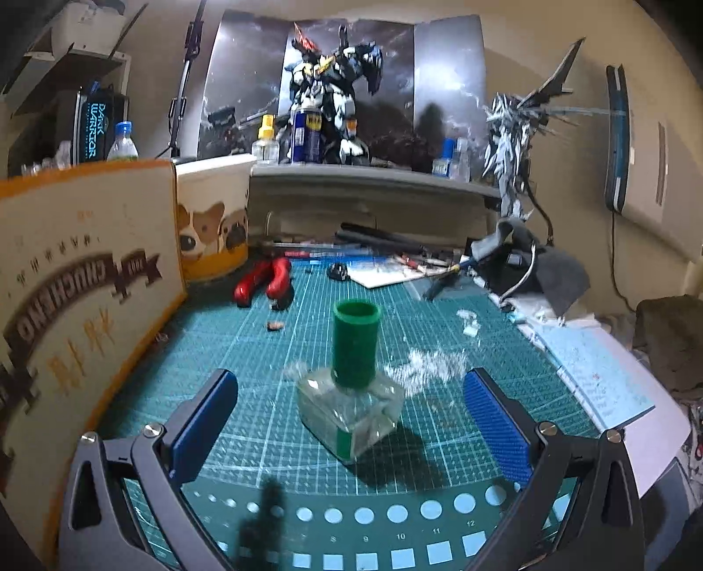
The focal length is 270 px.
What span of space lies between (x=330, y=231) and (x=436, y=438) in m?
0.397

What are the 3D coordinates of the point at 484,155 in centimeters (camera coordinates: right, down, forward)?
(24.3, -25.2, 40.3)

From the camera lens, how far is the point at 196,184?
0.242 m

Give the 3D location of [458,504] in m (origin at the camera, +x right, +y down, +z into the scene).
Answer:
(0.054, 0.104, 0.097)

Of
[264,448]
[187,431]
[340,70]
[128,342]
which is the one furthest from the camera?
[340,70]

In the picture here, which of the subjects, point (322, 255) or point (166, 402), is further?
point (322, 255)

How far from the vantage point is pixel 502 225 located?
0.304 m

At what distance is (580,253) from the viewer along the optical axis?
0.590m

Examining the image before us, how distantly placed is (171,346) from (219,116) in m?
0.383

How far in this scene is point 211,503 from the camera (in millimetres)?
88

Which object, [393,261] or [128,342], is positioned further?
[393,261]

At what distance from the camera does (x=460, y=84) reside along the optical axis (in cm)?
37.5

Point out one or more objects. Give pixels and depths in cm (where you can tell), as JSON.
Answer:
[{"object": "grey cloth", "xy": [549, 268], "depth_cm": 28.9}, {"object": "tall green cap", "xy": [356, 345], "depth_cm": 11.2}, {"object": "green cutting mat", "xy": [273, 352], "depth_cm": 20.4}, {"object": "square clear glass bottle", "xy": [352, 411]}, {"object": "shelf", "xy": [374, 176], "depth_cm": 38.0}]

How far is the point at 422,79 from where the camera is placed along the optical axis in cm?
41.6

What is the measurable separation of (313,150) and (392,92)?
255mm

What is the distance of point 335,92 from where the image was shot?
0.356 metres

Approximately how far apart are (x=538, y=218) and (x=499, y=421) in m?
0.683

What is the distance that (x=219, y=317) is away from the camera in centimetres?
24.1
